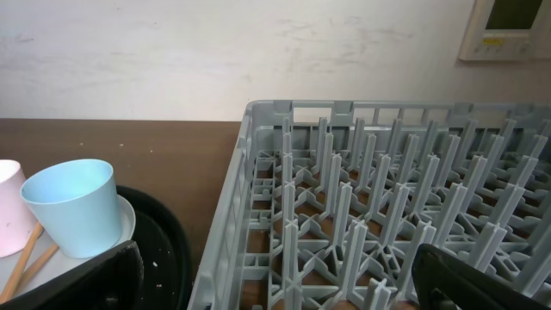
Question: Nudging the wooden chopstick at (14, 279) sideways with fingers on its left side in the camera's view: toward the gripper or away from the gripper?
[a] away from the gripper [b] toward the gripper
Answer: b

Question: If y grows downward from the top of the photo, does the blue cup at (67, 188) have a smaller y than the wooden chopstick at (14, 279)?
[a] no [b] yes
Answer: b

